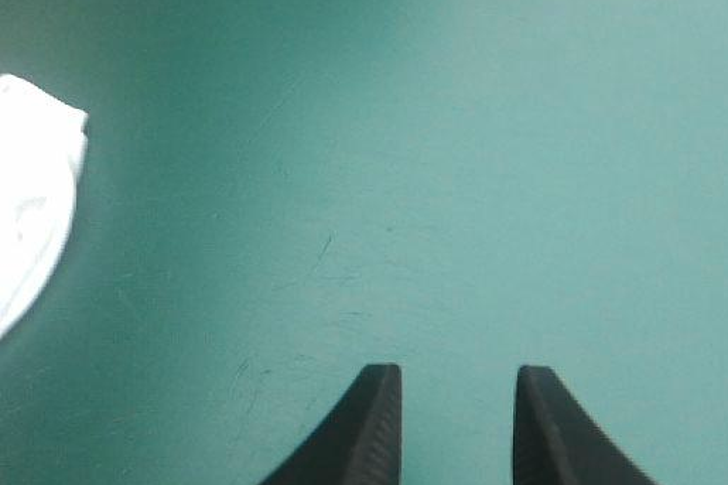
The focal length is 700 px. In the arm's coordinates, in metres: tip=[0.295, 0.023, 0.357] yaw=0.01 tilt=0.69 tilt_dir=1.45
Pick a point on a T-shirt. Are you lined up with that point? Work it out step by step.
T-shirt: pixel (28, 195)
Where the gripper would land, going straight down: (396, 447)
Offset right in the picture ≈ -0.215 m
Offset up in the picture ≈ 0.134 m
Picture right, in the arm's axes = (cos(yaw), sin(yaw)) = (cos(0.01), sin(0.01)) = (1.000, 0.010)
Picture up, in the arm's axes = (-sin(yaw), cos(yaw)) = (-0.010, 1.000)
Move = offset right × picture right + offset up × picture up = -0.215 × (1.000, 0.010) + 0.134 × (-0.010, 1.000) = (-0.216, 0.132) m
Goal = tip + move = (0.295, 0.023) + (-0.216, 0.132) = (0.079, 0.155) m
Length of the move = √((-0.216)² + 0.132²) = 0.253 m
Lined up (within 0.02 m)? 0.253 ≥ 0.02, so no
